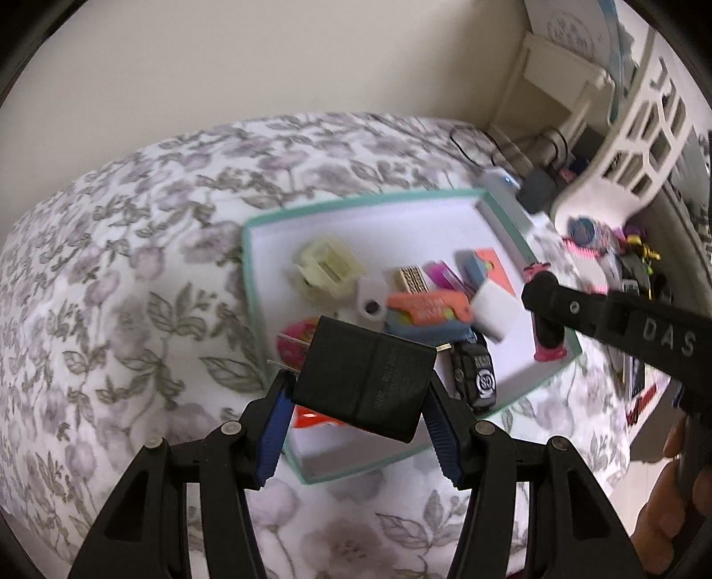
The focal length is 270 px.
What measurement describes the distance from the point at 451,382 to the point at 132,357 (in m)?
0.294

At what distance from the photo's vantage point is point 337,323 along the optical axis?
11.0 cm

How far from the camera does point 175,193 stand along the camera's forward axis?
0.923 ft

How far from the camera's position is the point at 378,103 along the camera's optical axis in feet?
1.392

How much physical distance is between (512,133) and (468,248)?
1.501 ft

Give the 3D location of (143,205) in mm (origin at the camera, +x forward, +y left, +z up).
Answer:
(272, 290, 137)

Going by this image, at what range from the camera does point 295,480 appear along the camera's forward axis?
17.2 centimetres

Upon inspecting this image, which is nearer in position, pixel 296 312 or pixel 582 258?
pixel 296 312

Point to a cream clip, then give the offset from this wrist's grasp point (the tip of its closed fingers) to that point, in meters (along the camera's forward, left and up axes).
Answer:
(323, 267), offset (0.094, 0.026, 0.067)

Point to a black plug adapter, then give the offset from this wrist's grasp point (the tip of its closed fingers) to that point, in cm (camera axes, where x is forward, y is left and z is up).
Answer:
[365, 379], offset (-2.5, -0.4, 0.6)

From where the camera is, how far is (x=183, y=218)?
26.6cm

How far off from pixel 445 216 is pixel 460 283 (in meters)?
0.103

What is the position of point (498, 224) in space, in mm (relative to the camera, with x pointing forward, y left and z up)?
(298, -179, 102)

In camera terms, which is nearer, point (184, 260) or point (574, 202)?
point (184, 260)

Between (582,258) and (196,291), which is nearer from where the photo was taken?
(196,291)

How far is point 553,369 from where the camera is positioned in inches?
9.05

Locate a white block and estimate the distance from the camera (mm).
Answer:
(492, 312), 207 mm

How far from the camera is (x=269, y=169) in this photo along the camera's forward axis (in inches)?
12.34

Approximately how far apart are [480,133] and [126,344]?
0.684 metres

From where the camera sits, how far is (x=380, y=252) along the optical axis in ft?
0.876

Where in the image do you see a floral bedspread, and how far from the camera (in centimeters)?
(134, 267), 23.4 centimeters

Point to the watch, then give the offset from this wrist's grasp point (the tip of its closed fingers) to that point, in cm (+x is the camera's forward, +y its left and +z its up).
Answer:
[550,354], offset (-0.9, -10.8, 0.8)

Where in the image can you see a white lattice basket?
[641, 134]
